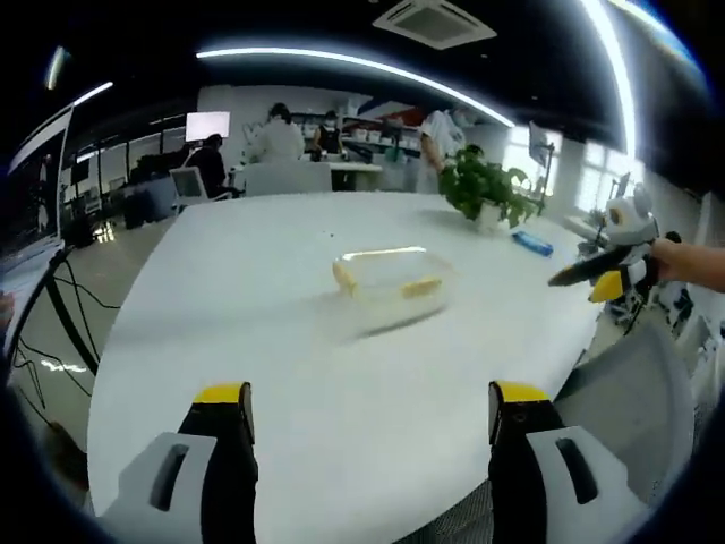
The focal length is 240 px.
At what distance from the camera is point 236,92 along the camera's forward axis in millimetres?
3264

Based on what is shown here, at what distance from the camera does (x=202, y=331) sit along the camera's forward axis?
0.266 meters

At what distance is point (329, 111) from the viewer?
3965 mm

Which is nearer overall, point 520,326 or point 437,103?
point 520,326

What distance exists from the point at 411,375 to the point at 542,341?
0.249 m

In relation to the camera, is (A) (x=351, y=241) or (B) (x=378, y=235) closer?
(A) (x=351, y=241)

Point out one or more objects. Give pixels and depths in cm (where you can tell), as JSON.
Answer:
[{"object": "white table", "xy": [284, 374], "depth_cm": 23.9}, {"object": "potted plant", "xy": [484, 188], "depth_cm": 71.5}, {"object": "clear plastic food container", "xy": [390, 286]}]

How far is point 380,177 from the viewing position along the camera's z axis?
3.491 m

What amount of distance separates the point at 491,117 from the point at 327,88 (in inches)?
149.42

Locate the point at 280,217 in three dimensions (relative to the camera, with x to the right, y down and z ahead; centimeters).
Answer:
(-29.2, -17.9, 73.5)

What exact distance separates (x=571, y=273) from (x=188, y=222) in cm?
99.7

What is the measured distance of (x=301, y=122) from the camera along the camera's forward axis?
4187 mm

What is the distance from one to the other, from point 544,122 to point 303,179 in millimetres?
5465

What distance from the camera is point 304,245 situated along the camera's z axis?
1.795 feet

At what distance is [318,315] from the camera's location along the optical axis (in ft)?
1.108

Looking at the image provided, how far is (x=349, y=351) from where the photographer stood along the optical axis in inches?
11.16

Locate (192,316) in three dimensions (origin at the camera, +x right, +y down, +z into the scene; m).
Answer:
(-0.268, 0.067, 0.285)

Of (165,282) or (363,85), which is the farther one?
(363,85)
